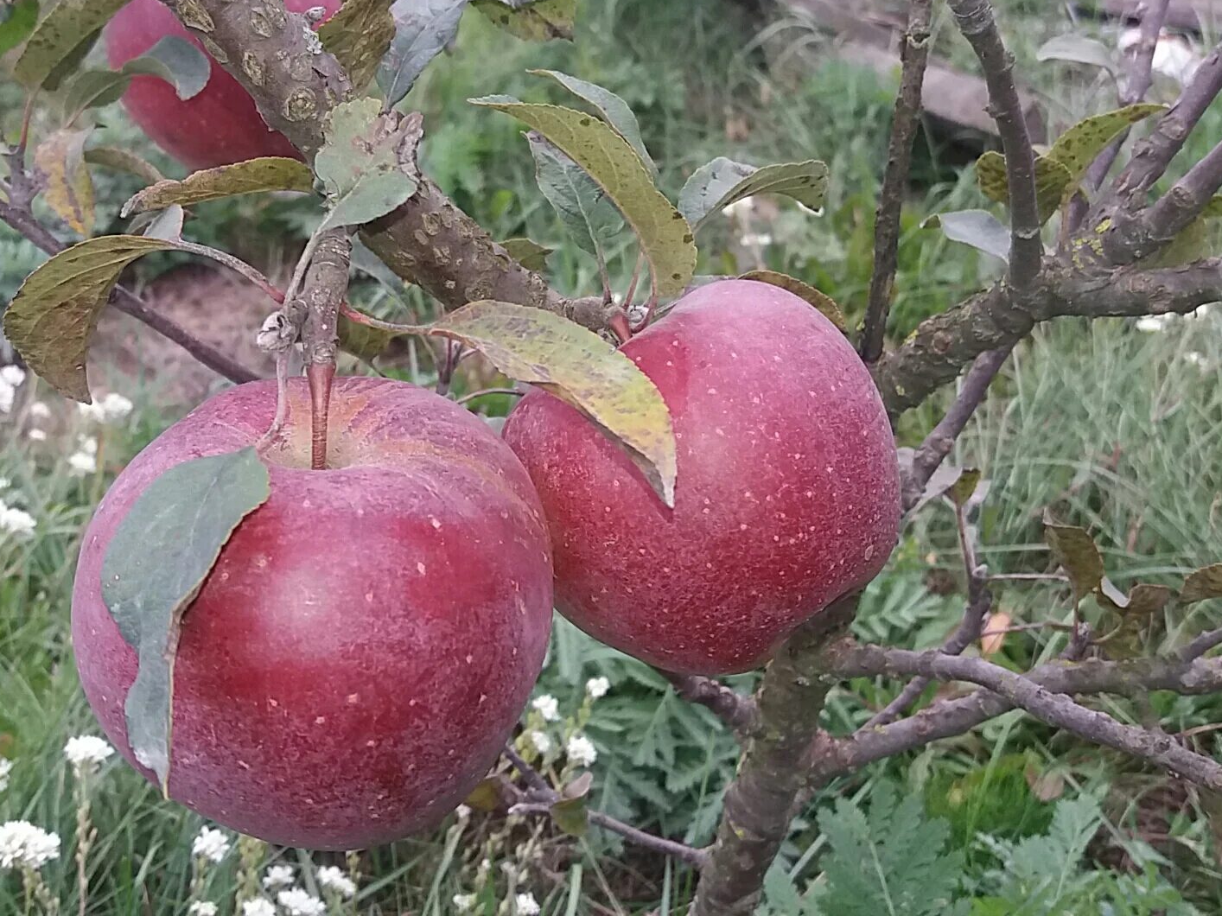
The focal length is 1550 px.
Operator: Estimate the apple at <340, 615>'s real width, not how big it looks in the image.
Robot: Approximately 3.1 inches.
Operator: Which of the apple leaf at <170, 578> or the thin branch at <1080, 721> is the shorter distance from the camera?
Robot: The apple leaf.
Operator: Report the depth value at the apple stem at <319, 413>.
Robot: Approximately 10.5 inches.
